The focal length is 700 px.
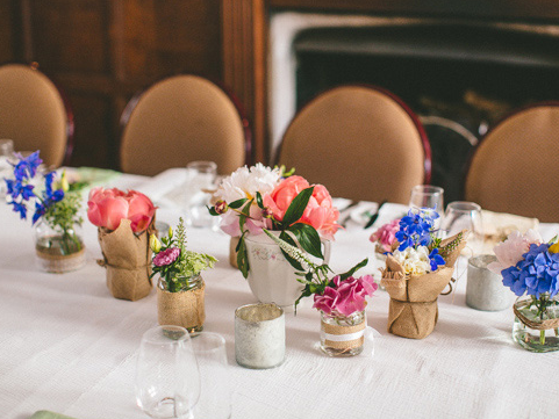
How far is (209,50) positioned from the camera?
3.26 metres

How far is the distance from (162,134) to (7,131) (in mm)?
611

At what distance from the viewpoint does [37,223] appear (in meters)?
1.31

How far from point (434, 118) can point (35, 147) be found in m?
1.67

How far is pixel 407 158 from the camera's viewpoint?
1.94 meters

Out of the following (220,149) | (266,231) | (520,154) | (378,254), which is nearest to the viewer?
(266,231)

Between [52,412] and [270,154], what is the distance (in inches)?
100

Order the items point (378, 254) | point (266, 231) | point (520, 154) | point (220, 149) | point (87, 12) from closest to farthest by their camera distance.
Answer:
point (266, 231) → point (378, 254) → point (520, 154) → point (220, 149) → point (87, 12)

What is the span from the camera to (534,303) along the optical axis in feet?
3.34

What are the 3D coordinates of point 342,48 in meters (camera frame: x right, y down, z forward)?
(0.28, -0.72, 3.09)

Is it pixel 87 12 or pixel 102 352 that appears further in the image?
pixel 87 12

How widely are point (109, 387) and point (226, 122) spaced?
4.44ft

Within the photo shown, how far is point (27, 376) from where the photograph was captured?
98 centimetres

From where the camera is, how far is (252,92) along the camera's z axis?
317 centimetres

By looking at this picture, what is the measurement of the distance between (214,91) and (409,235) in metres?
1.34

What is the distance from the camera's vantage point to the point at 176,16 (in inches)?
129

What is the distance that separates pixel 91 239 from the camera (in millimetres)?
1492

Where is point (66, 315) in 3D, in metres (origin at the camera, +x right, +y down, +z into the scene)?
(-0.35, 0.17, 1.16)

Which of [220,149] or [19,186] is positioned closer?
[19,186]

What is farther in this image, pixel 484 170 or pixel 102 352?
pixel 484 170

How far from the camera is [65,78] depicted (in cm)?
361

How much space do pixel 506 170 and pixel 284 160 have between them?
2.10 ft

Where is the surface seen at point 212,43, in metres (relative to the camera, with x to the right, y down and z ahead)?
(-0.31, -0.77, 3.24)
